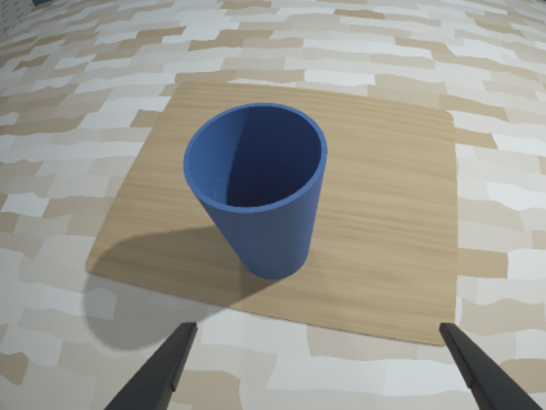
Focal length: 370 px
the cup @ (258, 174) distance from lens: 25.9cm
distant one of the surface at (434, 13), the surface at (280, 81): the surface at (434, 13)
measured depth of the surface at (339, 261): 27.8cm
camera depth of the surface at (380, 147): 33.6cm
